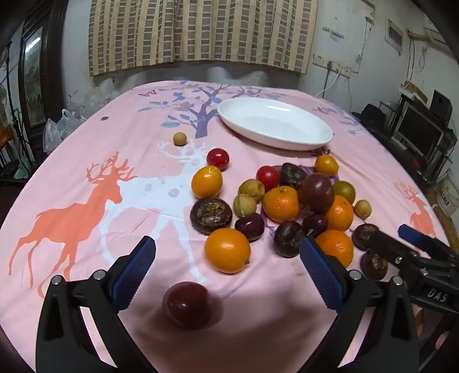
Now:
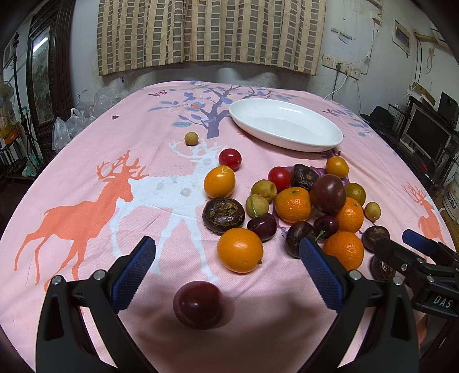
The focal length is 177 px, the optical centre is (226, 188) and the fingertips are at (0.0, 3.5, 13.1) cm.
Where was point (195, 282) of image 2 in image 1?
[183, 283]
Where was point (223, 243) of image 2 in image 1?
[209, 244]
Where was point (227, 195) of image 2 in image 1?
[214, 195]
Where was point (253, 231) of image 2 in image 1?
[240, 231]
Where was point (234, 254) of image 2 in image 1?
[221, 255]
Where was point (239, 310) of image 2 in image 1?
[228, 310]
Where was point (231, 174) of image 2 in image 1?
[218, 174]
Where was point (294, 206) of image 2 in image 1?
[281, 205]
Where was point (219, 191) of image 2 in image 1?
[207, 191]
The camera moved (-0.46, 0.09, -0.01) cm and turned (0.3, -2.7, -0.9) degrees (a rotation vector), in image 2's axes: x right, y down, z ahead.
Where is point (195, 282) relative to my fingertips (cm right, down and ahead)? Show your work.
Match in image 1: (183, 283)
Lens distortion: too large to triangulate
Estimated depth: about 11.7 cm
Right of the camera: about -2.3 cm
Down from the camera: about 7.0 cm
From the fingertips = (right, down, depth) - fingertips = (-2.3, 7.0, 11.7) - (0.0, 3.5, 13.1) = (-2.3, 3.5, -1.4) cm
Would the fingertips close on that exact spot? no
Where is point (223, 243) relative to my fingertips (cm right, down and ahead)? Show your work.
Match in image 1: (209, 244)
Lens distortion: small
With the camera's turn undone = (209, 244) rotated by (-0.3, 2.7, 0.9) degrees = (216, 245)
Disparity in x = 216 - 223 = -7 px, too small to triangulate
Estimated depth: about 13.5 cm
Right of the camera = (x - centre x) * depth / focal length = (223 - 226) * 13.5 / 177 = -0.2 cm
Down from the camera = (y - centre y) * depth / focal length = (243 - 188) * 13.5 / 177 = 4.2 cm
From the fingertips = (right, down, depth) - fingertips = (-0.2, 4.2, 13.5) - (0.0, 3.5, 13.1) = (-0.2, 0.7, 0.4) cm
Would the fingertips close on that exact spot? yes
